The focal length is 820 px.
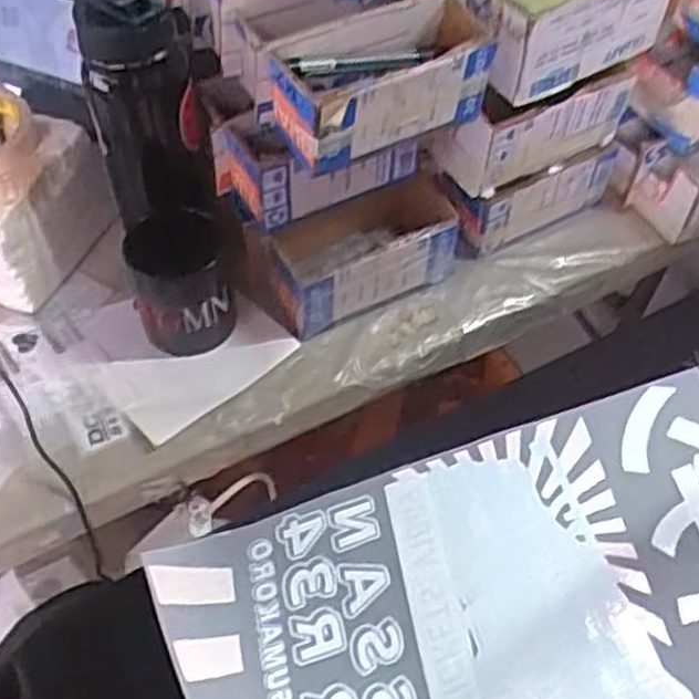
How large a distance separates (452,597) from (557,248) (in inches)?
17.93

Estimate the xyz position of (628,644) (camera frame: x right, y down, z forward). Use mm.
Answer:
(147, 155, 435)

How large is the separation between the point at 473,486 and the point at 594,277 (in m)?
0.359

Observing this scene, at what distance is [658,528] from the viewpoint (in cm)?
47.6

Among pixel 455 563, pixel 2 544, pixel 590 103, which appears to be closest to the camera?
pixel 455 563

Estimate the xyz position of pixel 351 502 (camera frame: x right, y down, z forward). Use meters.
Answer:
(0.001, 0.090, 0.481)

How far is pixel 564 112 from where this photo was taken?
0.690 meters

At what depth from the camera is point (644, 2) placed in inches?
25.87

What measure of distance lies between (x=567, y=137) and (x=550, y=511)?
1.221 ft

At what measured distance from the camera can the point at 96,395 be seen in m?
0.677

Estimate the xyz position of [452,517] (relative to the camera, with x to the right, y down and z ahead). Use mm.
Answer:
(60, 98, 481)

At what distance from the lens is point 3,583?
64.8 cm

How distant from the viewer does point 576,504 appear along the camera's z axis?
484 millimetres

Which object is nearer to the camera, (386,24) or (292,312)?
(386,24)

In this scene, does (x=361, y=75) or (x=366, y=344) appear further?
(x=366, y=344)

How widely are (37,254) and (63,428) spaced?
15.8 centimetres

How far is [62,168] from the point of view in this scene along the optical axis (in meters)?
0.709

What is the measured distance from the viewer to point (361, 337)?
0.713 metres

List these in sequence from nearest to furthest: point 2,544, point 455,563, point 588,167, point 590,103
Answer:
point 455,563 < point 2,544 < point 590,103 < point 588,167

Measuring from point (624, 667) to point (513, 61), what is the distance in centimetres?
43.5

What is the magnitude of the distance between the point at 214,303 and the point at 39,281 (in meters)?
0.170

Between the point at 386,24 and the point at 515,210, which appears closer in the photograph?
the point at 386,24

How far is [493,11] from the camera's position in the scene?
24.92 inches
